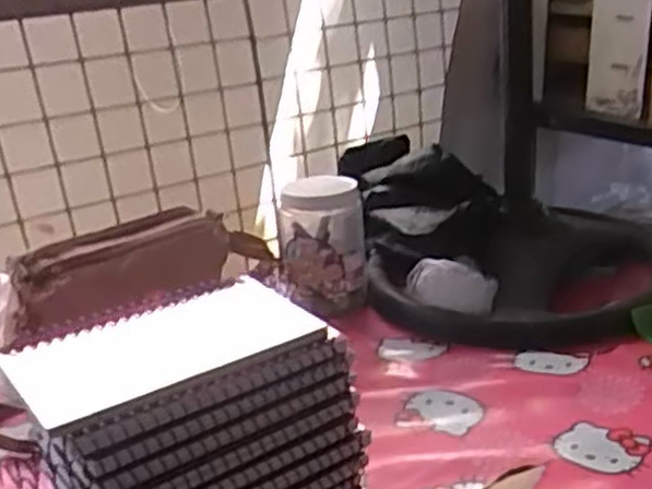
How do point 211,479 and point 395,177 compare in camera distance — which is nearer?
point 211,479

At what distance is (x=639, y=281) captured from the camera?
1.052 meters

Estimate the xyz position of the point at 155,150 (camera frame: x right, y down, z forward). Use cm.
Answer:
(-20.8, -11.5, 106.4)

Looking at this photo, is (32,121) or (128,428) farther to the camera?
(32,121)

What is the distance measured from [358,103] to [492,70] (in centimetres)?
21.1

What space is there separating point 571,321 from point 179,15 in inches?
23.00

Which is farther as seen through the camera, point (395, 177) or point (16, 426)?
point (395, 177)

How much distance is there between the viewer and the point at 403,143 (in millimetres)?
1157

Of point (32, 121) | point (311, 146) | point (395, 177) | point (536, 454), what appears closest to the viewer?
point (536, 454)

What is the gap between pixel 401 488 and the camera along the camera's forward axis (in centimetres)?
67.5

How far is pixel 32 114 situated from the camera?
38.20 inches

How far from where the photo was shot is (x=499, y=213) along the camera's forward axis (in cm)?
103.2

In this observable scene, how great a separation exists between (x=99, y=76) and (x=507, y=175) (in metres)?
0.639

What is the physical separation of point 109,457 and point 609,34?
3.313ft

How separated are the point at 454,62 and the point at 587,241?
14.52 inches

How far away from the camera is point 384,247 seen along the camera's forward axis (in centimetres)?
107.8

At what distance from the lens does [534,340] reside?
895 millimetres

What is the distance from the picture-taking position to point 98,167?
102.5 cm

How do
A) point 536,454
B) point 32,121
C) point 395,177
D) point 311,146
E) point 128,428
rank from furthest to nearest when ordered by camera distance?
point 311,146, point 395,177, point 32,121, point 536,454, point 128,428

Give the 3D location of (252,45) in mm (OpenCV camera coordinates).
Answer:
(-89, -249, 1083)

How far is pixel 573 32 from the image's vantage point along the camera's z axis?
1215 mm

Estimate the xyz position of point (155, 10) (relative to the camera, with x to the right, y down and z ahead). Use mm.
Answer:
(-194, -268, 1011)

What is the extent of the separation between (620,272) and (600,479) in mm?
462
